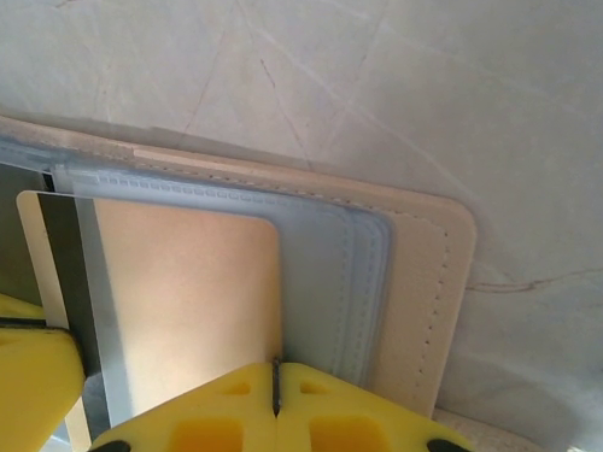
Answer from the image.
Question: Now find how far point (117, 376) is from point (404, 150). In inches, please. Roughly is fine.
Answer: 3 in.

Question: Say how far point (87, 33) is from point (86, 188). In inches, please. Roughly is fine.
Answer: 1 in.

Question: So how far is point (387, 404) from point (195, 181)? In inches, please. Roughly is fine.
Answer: 2 in.

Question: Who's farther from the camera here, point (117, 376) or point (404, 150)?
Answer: Point (117, 376).

